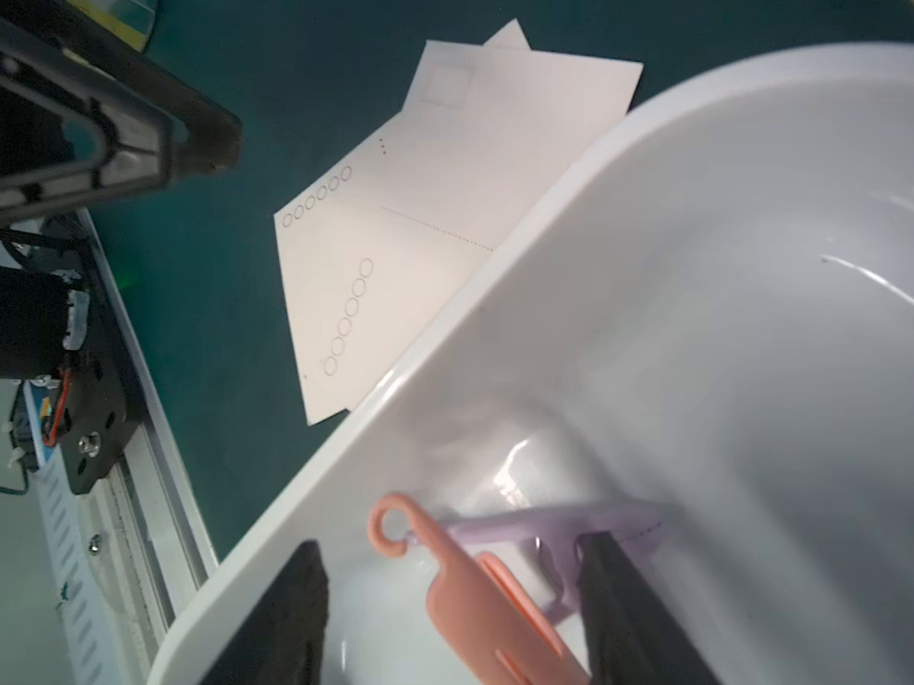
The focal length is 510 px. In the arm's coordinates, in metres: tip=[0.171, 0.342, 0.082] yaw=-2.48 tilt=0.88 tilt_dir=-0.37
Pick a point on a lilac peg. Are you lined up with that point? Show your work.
Lilac peg: pixel (508, 528)
Going straight down, the gripper lands at: (445, 576)
Offset right in the picture ≈ -0.011 m, after correcting for the viewing angle (in raw pixels, the point is right of the landing spot)
Offset up in the picture ≈ 0.000 m
Picture right, in the arm's axes = (cos(yaw), sin(yaw)) = (cos(-2.48), sin(-2.48)) = (-0.789, -0.614)
Picture up, in the arm's axes = (-sin(yaw), cos(yaw)) = (0.614, -0.789)
Move = offset right × picture right + offset up × picture up = -0.011 × (-0.789, -0.614) + 0.000 × (0.614, -0.789) = (0.009, 0.007) m
Goal = tip + move = (0.171, 0.342) + (0.009, 0.007) = (0.180, 0.349) m
Distance to move = √(0.009² + 0.007²) = 0.011 m
Lined up (within 0.02 m)? 0.011 < 0.02, so yes
